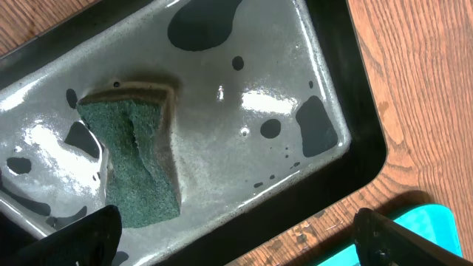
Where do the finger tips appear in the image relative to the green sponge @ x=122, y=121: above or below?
below
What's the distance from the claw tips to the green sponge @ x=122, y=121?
about 3.4 in
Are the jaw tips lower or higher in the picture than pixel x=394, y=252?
higher
